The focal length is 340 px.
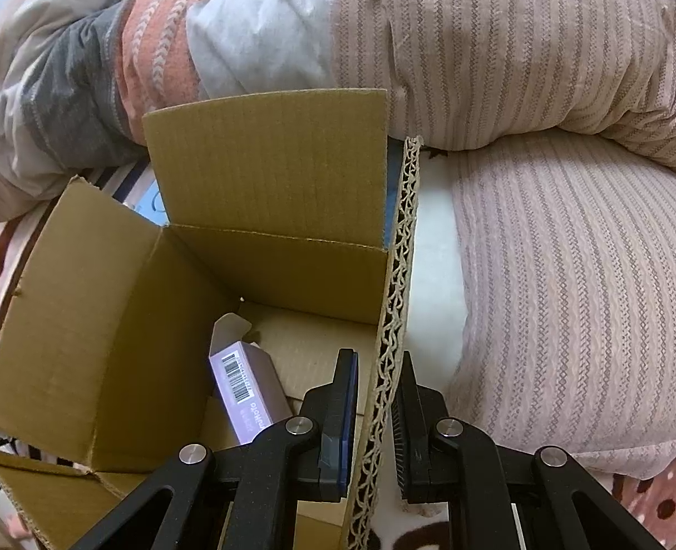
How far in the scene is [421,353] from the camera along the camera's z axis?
0.777 feet

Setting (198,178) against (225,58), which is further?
(225,58)

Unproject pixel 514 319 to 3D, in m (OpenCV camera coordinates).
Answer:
(0.098, 0.025, 0.173)

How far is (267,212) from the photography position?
0.538 ft

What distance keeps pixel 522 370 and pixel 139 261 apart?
22.4 cm

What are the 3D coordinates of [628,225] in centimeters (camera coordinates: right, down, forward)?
(18.2, -3.1, 15.8)

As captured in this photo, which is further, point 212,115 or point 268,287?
point 268,287

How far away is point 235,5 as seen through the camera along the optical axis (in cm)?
21.3

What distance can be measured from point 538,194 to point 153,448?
314 mm

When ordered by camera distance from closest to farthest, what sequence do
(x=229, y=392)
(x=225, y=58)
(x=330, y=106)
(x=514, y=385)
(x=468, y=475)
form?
(x=468, y=475)
(x=330, y=106)
(x=514, y=385)
(x=229, y=392)
(x=225, y=58)

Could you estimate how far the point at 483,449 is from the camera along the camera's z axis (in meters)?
0.07

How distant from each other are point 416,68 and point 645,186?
201 mm

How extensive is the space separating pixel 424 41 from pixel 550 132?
0.484 ft

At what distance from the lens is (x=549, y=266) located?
17.2 centimetres

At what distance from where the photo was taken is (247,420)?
0.628 feet

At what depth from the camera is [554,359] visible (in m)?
0.15

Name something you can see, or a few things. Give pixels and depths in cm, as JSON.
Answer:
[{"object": "open cardboard box", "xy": [202, 284], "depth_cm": 23.3}, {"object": "purple carton", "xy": [243, 390], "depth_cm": 20.1}, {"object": "pink striped pillow", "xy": [619, 295], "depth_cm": 13.9}]

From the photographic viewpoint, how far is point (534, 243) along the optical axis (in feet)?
0.61
